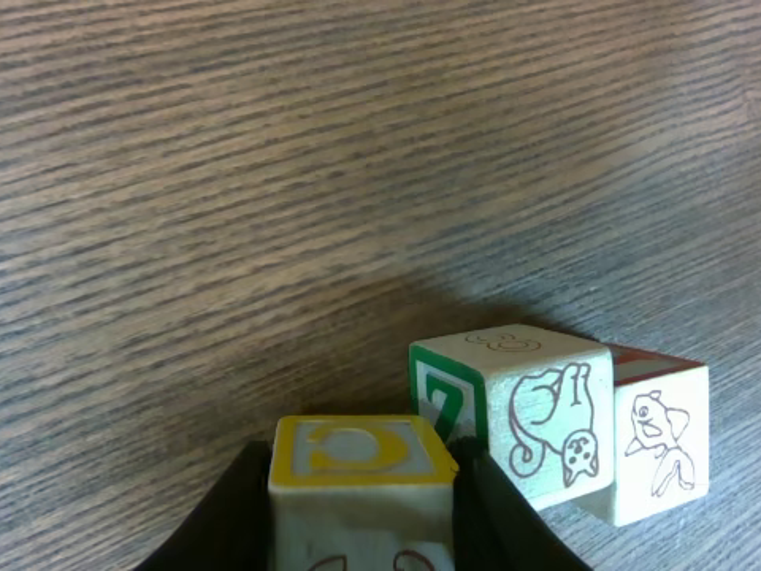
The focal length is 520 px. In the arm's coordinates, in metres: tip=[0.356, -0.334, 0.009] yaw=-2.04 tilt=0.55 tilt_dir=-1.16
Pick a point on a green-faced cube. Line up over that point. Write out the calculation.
Green-faced cube: at (512, 381)
Where the gripper would land: (363, 469)
Gap right in the image ≈ 0.024 m
Gap up in the image ≈ 0.017 m
Image right, in the arm's axes = (cos(yaw), sin(yaw)) = (cos(-2.04), sin(-2.04)) = (-0.452, -0.892)
Image up, in the arm's axes = (-sin(yaw), cos(yaw)) = (0.892, -0.452)
Move = gap right × image right + gap up × image up = 0.024 × (-0.452, -0.892) + 0.017 × (0.892, -0.452) = (0.004, -0.029) m
Target = tip + move = (0.356, -0.334) + (0.004, -0.029) = (0.360, -0.363) m
Length of the move = √(0.004² + (-0.029)²) = 0.029 m
Lined up already (within 0.02 m)? 0.029 ≥ 0.02, so no
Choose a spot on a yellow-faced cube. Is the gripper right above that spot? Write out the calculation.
Yellow-faced cube: at (360, 482)
Where the gripper would land: (363, 469)
Gap right in the image ≈ -0.007 m
Gap up in the image ≈ 0.005 m, ignoring height (the point only appears below the landing spot because of the viewpoint)
Image right, in the arm's axes = (cos(yaw), sin(yaw)) = (cos(-2.04), sin(-2.04)) = (-0.452, -0.892)
Image up, in the arm's axes = (-sin(yaw), cos(yaw)) = (0.892, -0.452)
Move = gap right × image right + gap up × image up = -0.007 × (-0.452, -0.892) + 0.005 × (0.892, -0.452) = (0.008, 0.004) m
Target = tip + move = (0.356, -0.334) + (0.008, 0.004) = (0.364, -0.330) m
Length of the move = √(0.008² + 0.004²) = 0.009 m
Lined up (within 0.02 m)? 0.009 < 0.02, so yes
